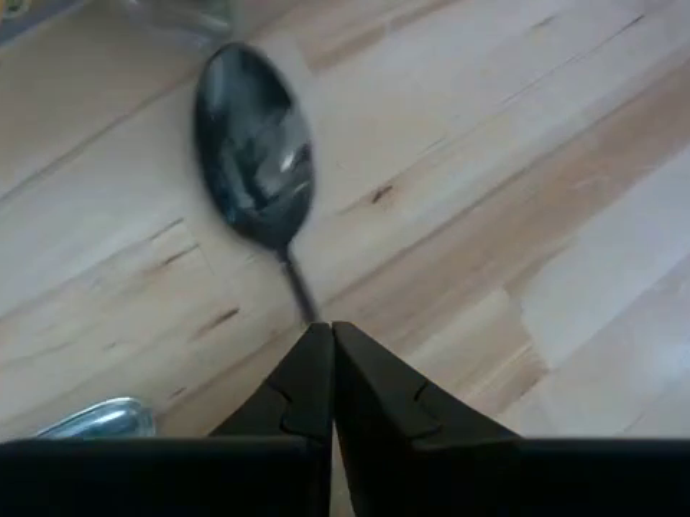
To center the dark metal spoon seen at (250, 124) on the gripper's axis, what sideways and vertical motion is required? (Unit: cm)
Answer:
2.4 centimeters to the left, 4.6 centimeters up
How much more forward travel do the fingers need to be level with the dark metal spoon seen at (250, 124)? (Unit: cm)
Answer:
6.3 centimeters
